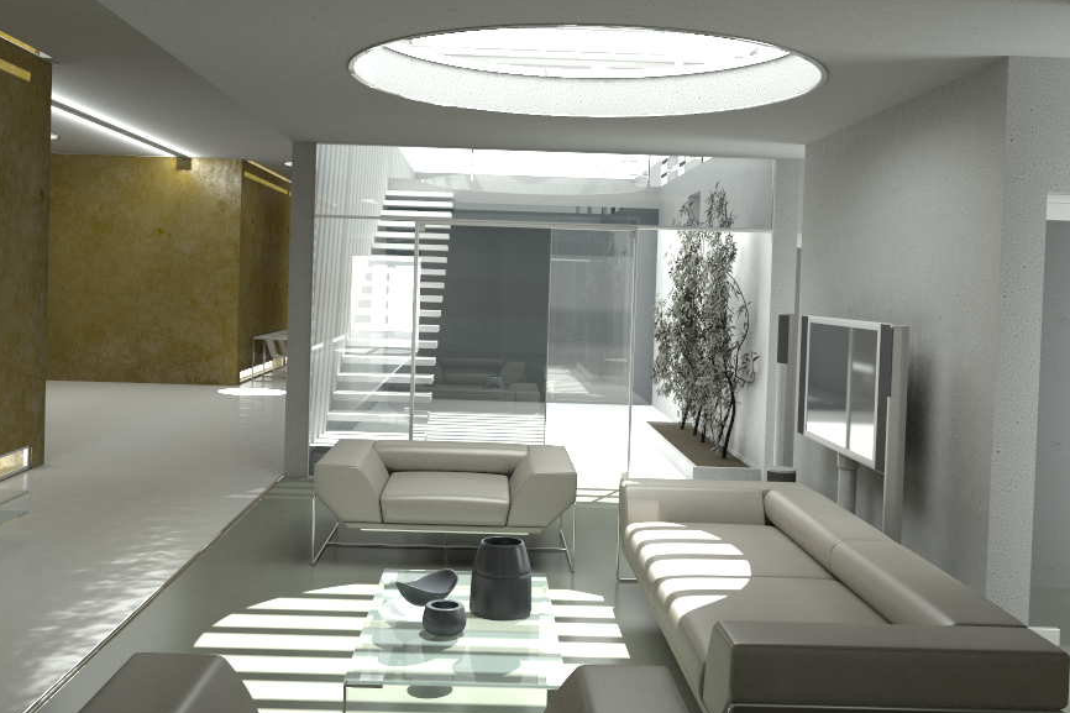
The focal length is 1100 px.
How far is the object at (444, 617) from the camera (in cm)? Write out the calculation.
Endpoints: (422, 618), (466, 618)
Actual size ≈ 17.8 cm
Size in pixels = 466 - 422 = 44 px
Depth = focal length * actual size / size in pixels = 1100 * 17.8 / 44 = 445.0 cm
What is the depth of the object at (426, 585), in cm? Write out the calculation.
Endpoints: (401, 594), (457, 578)
Actual size ≈ 25.6 cm
Size in pixels = sqrt((457 - 401)^2 + (594 - 578)^2) = 58 px
Depth = focal length * actual size / size in pixels = 1100 * 25.6 / 58 = 485.5 cm
